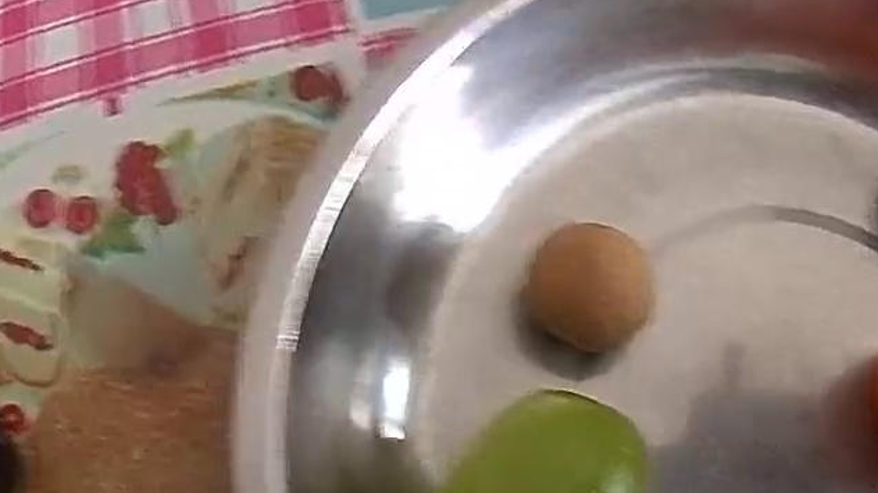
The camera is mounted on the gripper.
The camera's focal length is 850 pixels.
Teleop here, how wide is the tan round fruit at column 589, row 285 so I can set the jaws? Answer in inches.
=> Roughly 1.0 in.
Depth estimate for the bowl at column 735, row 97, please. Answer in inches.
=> It's about 8.1 in away.
